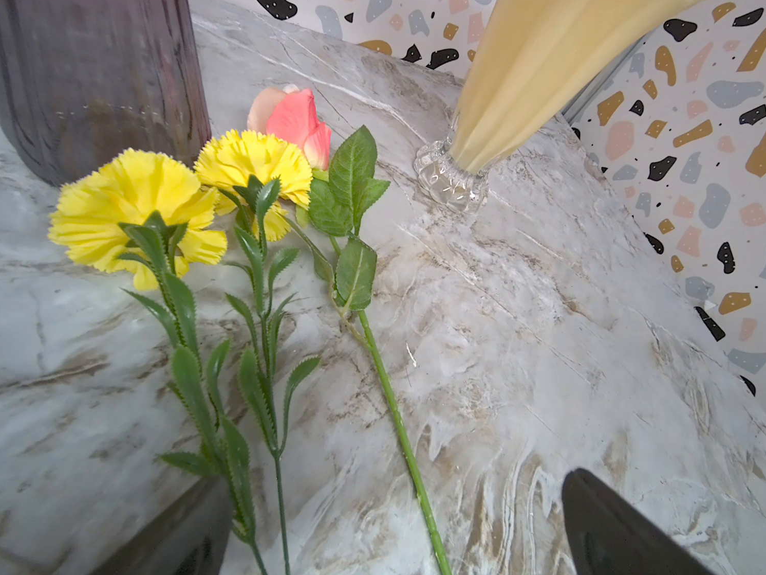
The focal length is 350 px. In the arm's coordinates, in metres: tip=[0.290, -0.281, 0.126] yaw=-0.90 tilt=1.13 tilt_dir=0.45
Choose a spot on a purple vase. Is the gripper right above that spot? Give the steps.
Purple vase: at (88, 43)
Spot straight below the gripper: (302, 518)
Offset right in the picture ≈ -0.143 m
Offset up in the picture ≈ 0.163 m
Picture right, in the arm's axes = (cos(yaw), sin(yaw)) = (cos(-0.90), sin(-0.90)) = (0.622, -0.783)
Picture up, in the arm's axes = (-sin(yaw), cos(yaw)) = (0.783, 0.622)
Move = offset right × picture right + offset up × picture up = -0.143 × (0.622, -0.783) + 0.163 × (0.783, 0.622) = (0.039, 0.213) m
Target = tip + move = (0.290, -0.281) + (0.039, 0.213) = (0.329, -0.068) m
Length of the move = √(0.039² + 0.213²) = 0.217 m
Lined up (within 0.02 m)? 0.217 ≥ 0.02, so no
